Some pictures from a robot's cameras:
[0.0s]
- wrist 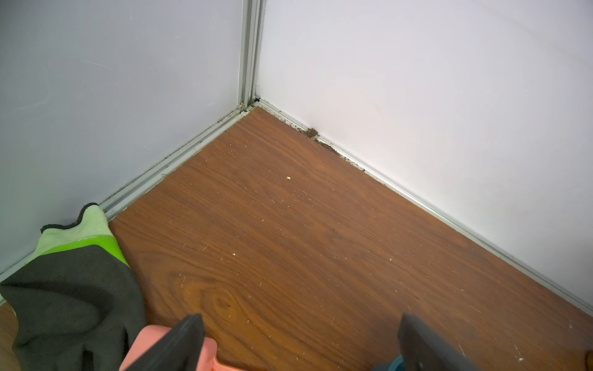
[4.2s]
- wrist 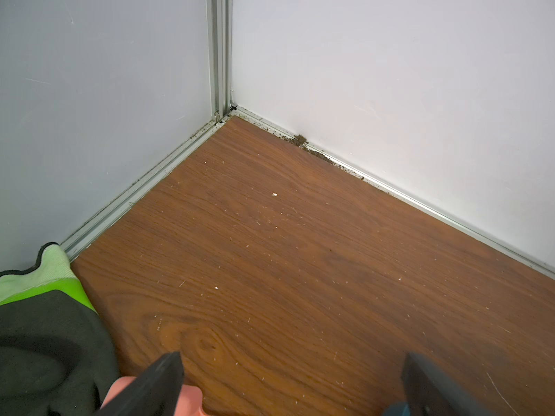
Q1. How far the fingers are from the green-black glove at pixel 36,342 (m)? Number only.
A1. 0.284

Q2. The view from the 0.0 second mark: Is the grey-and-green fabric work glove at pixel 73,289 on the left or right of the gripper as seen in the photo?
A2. left

